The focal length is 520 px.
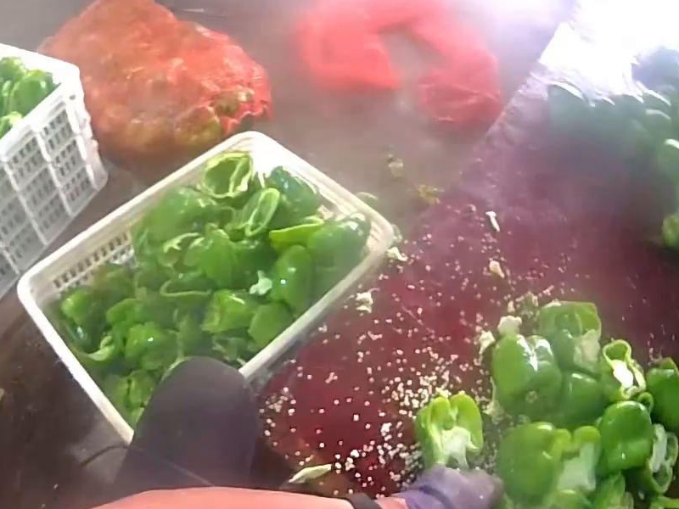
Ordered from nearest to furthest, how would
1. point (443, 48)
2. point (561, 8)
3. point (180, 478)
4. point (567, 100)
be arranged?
point (180, 478) < point (567, 100) < point (443, 48) < point (561, 8)

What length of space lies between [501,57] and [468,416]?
131.4cm

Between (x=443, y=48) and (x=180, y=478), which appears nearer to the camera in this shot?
(x=180, y=478)

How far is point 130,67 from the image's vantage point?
108.5 centimetres

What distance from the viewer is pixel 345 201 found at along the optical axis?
2.883 ft

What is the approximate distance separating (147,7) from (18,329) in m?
0.950

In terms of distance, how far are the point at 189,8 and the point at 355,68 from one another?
0.634 metres

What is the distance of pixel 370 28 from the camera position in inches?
60.34

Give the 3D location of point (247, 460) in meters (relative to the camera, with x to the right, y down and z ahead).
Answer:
(-0.085, 0.218, 0.515)

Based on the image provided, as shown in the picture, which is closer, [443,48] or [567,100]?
[567,100]

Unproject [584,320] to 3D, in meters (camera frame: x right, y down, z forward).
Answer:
(0.334, 0.092, 0.640)

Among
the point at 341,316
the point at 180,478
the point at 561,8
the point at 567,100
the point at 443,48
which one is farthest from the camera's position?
the point at 561,8

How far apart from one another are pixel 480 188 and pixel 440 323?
25.3 cm

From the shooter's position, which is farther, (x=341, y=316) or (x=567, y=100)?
(x=567, y=100)

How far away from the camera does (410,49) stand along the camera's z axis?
1.514 meters

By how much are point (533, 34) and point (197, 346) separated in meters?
1.526

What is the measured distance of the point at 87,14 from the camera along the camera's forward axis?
49.07 inches

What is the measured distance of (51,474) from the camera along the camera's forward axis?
0.784m

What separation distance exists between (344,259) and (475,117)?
2.665 ft

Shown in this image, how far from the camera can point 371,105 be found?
148.1 cm

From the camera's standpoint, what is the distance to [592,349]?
0.624m

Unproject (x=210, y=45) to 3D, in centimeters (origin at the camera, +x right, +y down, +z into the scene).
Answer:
(-29.8, -51.0, 117.3)

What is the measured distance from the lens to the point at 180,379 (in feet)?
1.519
